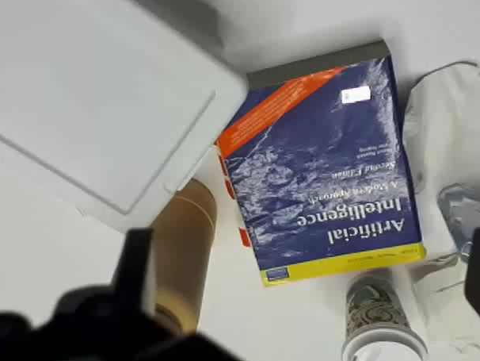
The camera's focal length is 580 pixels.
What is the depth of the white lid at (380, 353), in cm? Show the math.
Physical size ≈ 8.8 cm
Edge pixels: (343, 353), (426, 353)
Size in pixels = 426 − 343 = 83 px
Distance = focal length × physical size / size in pixels = 580 × 8.8 / 83 = 61.5 cm
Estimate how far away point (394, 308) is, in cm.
67.0
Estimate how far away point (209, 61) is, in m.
0.485
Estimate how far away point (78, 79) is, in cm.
50.8
